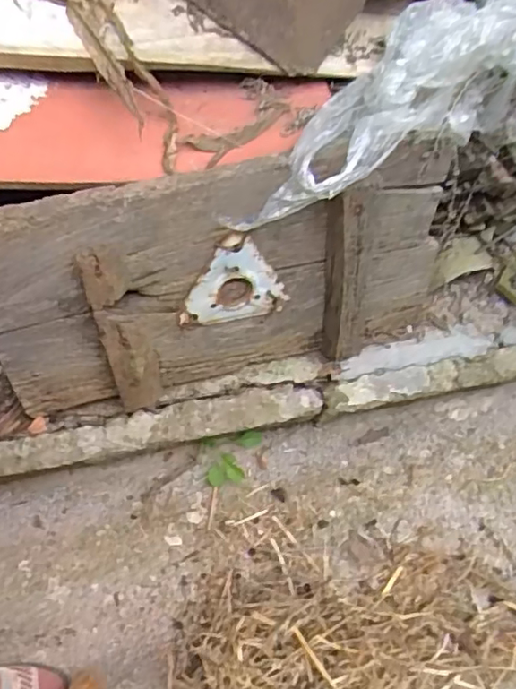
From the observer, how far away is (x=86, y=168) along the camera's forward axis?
73.0 centimetres

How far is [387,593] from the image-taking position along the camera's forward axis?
3.205ft

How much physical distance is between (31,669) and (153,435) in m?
0.409

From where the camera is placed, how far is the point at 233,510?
1023mm

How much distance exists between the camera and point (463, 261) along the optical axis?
103.9 centimetres

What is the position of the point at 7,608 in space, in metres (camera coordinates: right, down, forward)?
(-0.418, 0.441, 0.921)

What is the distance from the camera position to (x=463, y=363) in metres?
1.016

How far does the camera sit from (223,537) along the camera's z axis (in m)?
1.004

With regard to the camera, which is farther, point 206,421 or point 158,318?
point 206,421

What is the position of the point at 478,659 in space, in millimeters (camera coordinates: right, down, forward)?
(345, 496, 916)

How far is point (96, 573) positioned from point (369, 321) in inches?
25.01

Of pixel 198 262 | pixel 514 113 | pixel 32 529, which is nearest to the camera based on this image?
pixel 198 262

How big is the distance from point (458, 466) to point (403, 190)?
0.544 m

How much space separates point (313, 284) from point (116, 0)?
45.7 cm

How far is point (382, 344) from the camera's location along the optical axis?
3.374ft

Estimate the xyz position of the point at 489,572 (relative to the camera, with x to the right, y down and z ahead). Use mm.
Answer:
(396, 394, 1012)

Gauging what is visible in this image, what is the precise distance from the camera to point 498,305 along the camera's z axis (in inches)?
42.51

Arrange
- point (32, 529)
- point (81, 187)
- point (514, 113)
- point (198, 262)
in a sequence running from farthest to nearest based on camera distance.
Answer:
point (32, 529), point (514, 113), point (198, 262), point (81, 187)

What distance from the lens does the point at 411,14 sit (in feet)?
2.668

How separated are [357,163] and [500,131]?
1.073 feet

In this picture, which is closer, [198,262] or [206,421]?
[198,262]

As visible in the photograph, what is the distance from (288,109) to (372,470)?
0.635m

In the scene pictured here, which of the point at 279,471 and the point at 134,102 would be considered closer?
the point at 134,102
